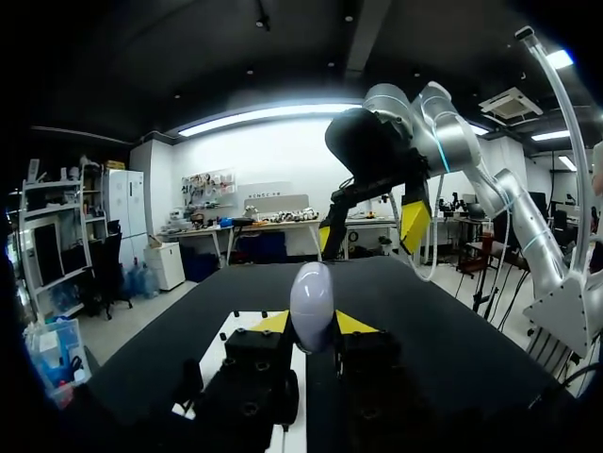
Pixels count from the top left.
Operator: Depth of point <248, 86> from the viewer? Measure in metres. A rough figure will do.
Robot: The camera is 2.36 metres from point <248, 86>.
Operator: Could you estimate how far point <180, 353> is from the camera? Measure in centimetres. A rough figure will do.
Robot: 24 centimetres from the camera.
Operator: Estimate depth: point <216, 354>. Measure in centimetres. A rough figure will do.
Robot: The depth is 24 centimetres.
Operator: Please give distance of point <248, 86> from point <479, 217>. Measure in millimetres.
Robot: About 3975 millimetres.
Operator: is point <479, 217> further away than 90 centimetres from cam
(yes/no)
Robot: yes
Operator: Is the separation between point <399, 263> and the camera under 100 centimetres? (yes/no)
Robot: yes
